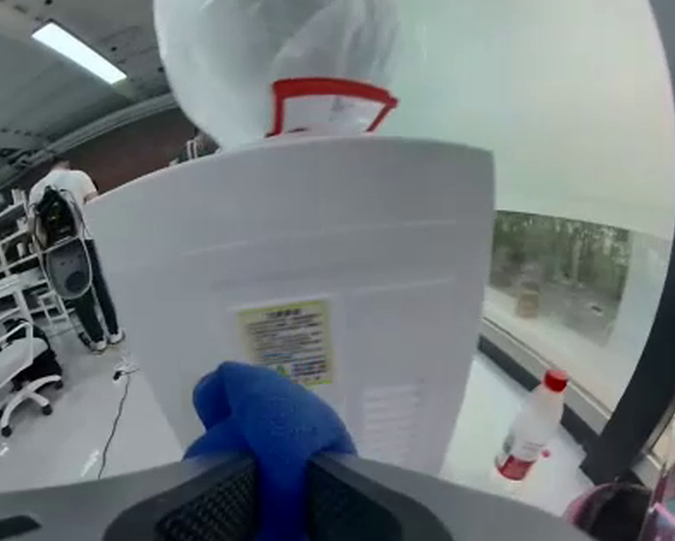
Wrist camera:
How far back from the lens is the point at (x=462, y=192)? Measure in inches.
Roughly 6.8 inches from the viewpoint.
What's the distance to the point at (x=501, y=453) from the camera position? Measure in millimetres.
The point at (x=501, y=453) sits about 326 millimetres away.
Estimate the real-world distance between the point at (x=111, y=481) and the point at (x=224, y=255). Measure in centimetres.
Approximately 12.7 centimetres.
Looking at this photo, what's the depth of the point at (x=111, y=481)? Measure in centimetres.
Roughly 4.0 centimetres.
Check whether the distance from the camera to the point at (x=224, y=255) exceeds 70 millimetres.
Yep
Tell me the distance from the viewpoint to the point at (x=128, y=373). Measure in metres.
The camera is 1.216 metres from the point at (x=128, y=373).
